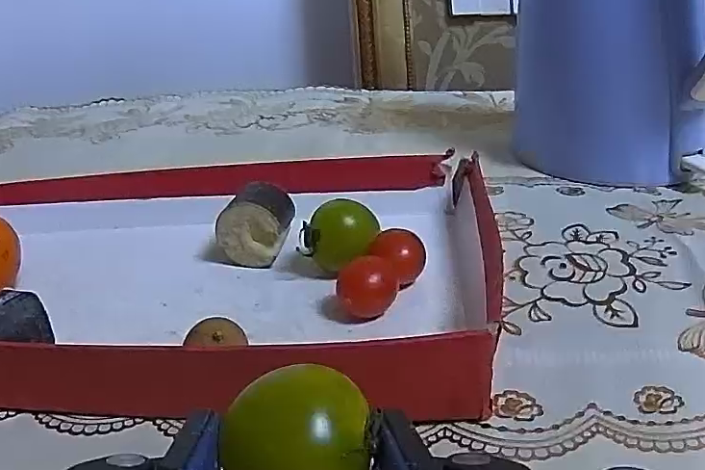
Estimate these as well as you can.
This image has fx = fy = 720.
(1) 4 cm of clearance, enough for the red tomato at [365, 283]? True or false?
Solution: True.
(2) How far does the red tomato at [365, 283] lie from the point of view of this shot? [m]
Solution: About 0.302 m.
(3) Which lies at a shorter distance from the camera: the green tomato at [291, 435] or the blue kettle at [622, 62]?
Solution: The green tomato.
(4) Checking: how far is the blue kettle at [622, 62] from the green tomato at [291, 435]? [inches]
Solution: About 15.0 in.
